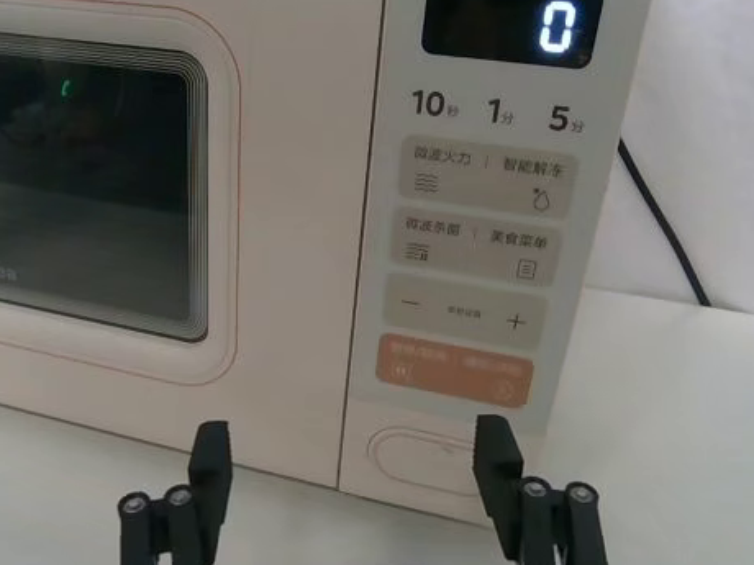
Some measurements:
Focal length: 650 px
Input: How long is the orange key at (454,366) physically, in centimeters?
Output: Approximately 5.8 cm
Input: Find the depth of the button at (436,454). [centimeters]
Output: Approximately 26.3 cm
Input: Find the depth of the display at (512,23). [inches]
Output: Approximately 7.8 in
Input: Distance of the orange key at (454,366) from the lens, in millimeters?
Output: Approximately 246 mm
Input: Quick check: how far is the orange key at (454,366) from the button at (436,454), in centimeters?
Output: Approximately 4.3 cm
